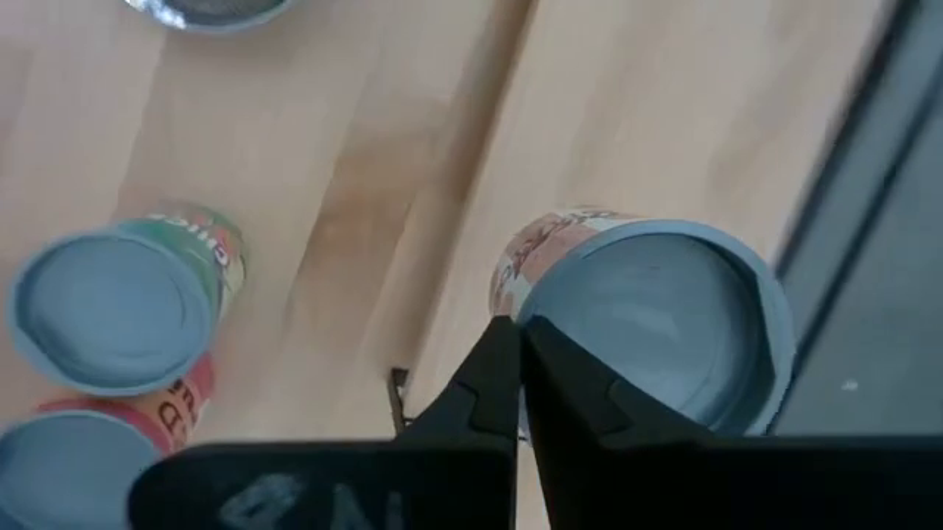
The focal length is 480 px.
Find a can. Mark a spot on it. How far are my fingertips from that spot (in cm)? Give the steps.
Where the fingertips would meet: pixel (514, 345), depth ~ 10.9 cm
Can: pixel (123, 295), depth ~ 17.1 cm
Ahead = object depth - fingertip depth = 17.1 - 10.9 = 6.2 cm
Right of the fingertips ~ -13.6 cm
Down from the fingertips ~ -0.7 cm
Straight-line distance = sqrt(ahead**2 + right**2 + down**2) = sqrt(6.2**2 + (-13.6)**2 + (-0.7)**2) = 15.0 cm
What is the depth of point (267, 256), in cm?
25.2
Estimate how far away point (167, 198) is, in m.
0.234
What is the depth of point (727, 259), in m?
0.117
